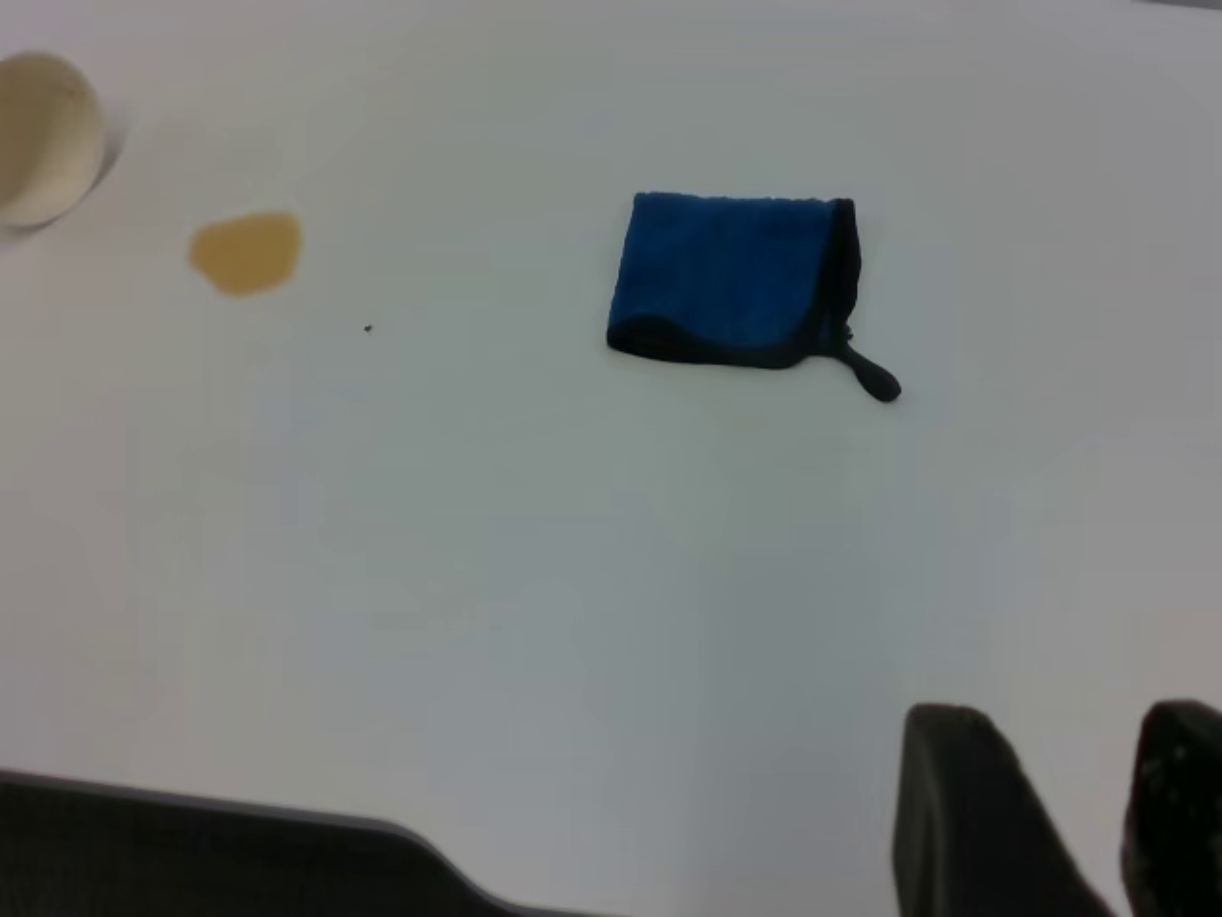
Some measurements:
If I put my fingers on the right side of the blue rag at (736, 281), from the camera's view, are they between the blue rag at (736, 281) and the tea stain at (245, 251)?
no
Tap the tea stain at (245, 251) on its side farthest from the blue rag at (736, 281). Does it scoot right or left as the camera sees it?
right
